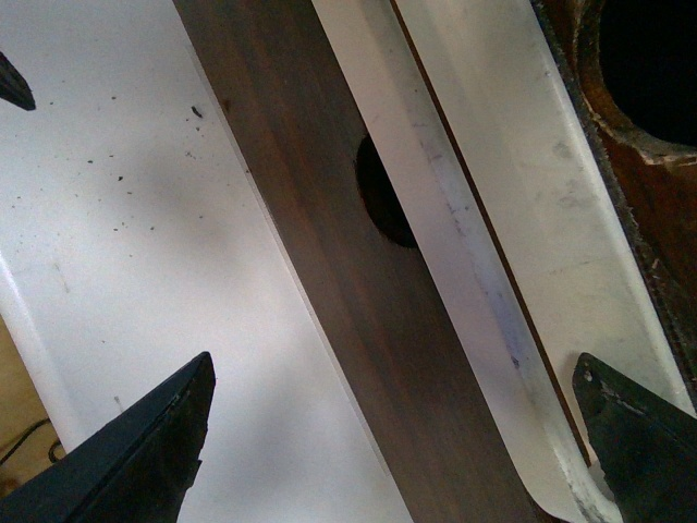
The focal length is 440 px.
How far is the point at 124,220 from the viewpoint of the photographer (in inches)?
8.27

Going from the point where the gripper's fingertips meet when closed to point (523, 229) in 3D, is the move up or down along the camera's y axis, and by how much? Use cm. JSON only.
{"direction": "up", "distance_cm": 3.1}

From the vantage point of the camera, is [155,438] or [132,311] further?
[132,311]

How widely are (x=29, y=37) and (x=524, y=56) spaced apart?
0.764 feet

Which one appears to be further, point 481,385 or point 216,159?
point 216,159

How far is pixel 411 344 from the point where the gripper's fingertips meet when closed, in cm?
7.0

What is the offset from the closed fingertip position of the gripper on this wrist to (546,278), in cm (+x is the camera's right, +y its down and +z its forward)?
(3.8, -2.0, 0.1)

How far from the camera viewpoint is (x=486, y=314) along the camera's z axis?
82 millimetres

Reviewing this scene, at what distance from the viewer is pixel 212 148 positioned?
236 millimetres

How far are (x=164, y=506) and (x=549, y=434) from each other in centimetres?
7.3

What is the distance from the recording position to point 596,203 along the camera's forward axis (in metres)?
0.088

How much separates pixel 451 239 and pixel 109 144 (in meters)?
0.199

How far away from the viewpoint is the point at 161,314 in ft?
0.689

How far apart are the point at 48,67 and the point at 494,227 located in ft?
0.738

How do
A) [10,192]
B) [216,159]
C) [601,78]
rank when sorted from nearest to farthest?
1. [601,78]
2. [10,192]
3. [216,159]

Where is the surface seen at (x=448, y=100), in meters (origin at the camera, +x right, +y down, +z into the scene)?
(0.023, -0.039, 0.101)

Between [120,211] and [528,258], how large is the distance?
0.190 metres

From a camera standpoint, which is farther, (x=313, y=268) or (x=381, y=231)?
(x=313, y=268)

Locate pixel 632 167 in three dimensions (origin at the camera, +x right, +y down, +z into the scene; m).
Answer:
(0.056, -0.020, 0.085)

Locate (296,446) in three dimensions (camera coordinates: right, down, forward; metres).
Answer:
(-0.027, 0.095, 0.228)

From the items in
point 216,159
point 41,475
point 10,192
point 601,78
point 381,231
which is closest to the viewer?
point 41,475

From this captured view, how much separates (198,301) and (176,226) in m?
0.040

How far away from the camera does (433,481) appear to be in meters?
0.198

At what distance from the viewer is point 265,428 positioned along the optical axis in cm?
22.3

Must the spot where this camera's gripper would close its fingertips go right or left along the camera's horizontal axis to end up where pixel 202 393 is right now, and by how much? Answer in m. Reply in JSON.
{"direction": "left", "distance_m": 0.039}

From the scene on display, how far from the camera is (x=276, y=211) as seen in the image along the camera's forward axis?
23.3 cm

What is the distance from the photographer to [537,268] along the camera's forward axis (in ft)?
0.333
